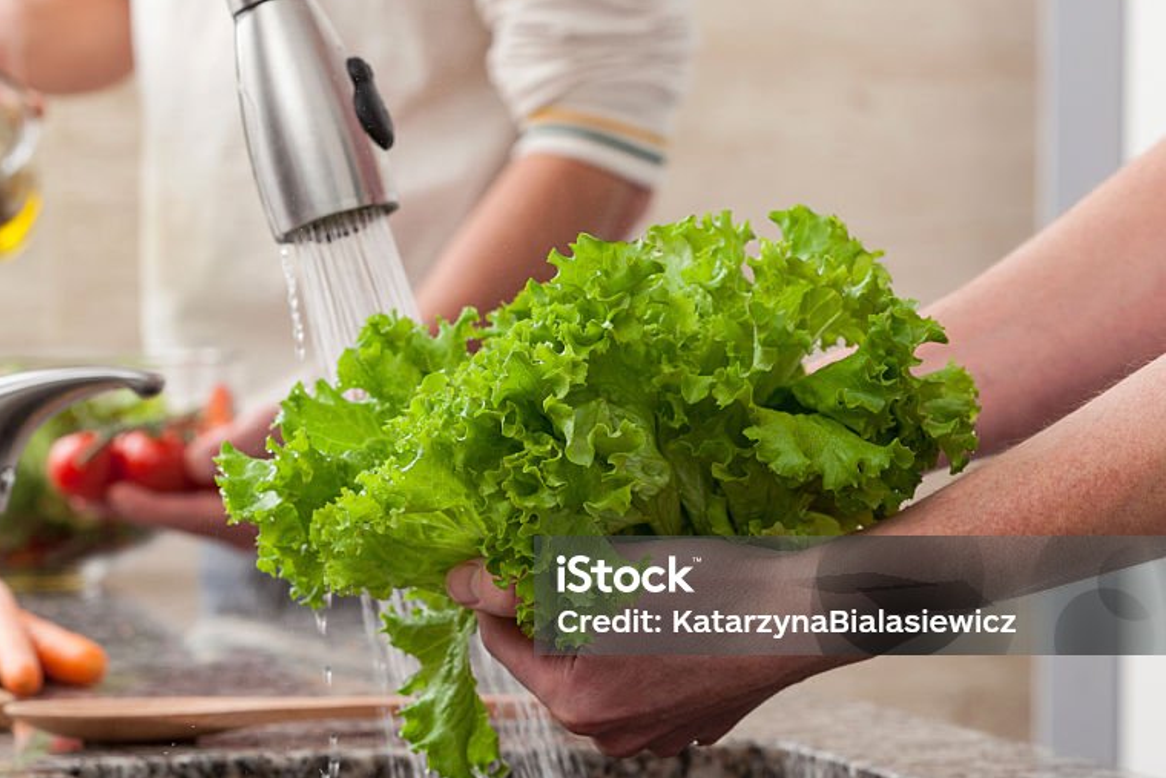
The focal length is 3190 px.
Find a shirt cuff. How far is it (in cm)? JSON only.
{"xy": [596, 143], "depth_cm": 194.3}
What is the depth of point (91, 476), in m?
2.190
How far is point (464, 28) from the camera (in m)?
2.296
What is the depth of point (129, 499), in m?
2.153
